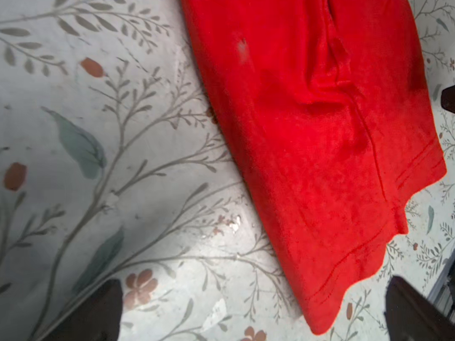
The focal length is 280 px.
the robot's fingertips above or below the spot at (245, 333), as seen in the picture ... above
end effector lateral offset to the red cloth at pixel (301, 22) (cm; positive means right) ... +3.5
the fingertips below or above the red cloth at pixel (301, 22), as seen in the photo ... below
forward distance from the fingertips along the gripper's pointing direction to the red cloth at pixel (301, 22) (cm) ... 14.1
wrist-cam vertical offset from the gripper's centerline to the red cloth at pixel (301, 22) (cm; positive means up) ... +6.4
